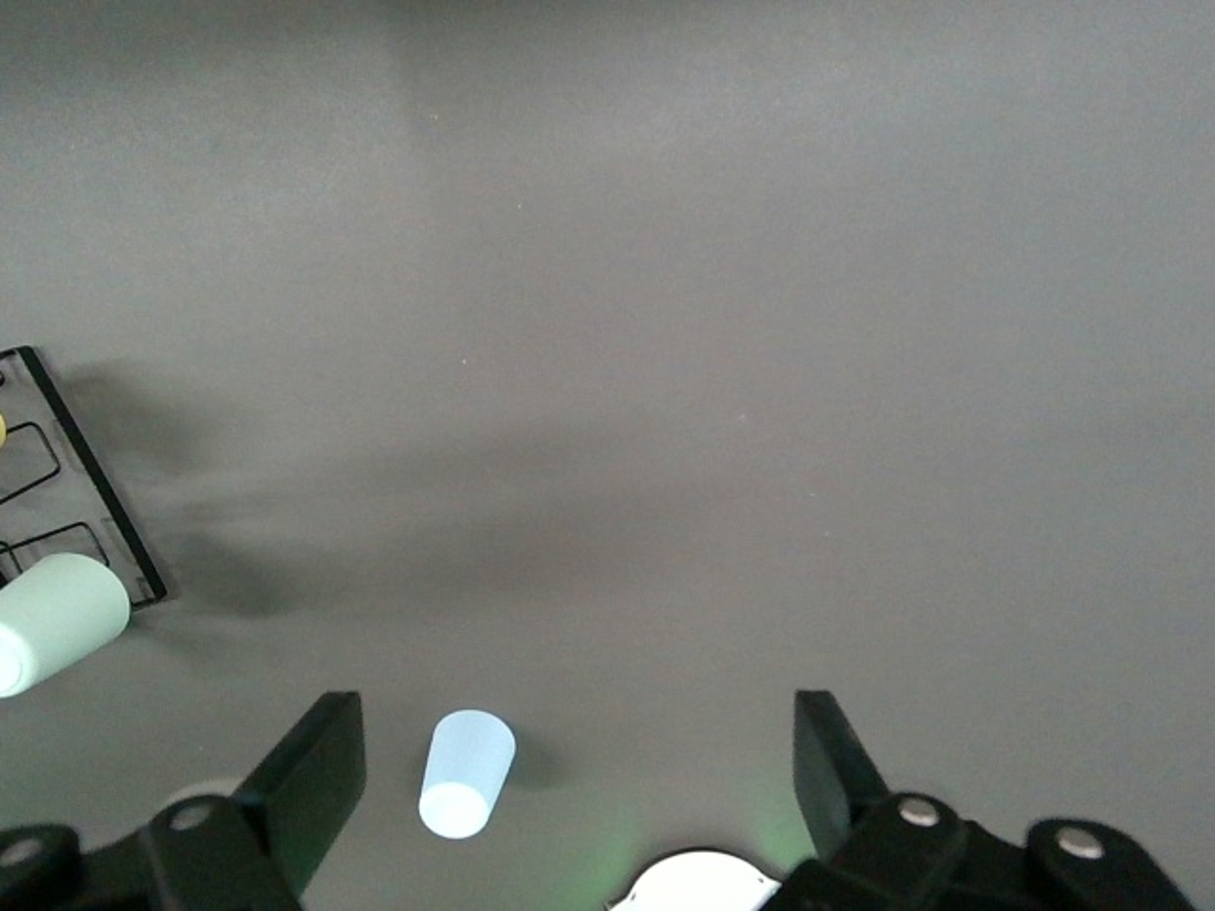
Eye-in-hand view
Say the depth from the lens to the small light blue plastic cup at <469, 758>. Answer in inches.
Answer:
The small light blue plastic cup at <469, 758> sits about 24.4 in away.
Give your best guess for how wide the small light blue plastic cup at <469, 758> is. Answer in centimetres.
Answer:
6.6 cm wide.
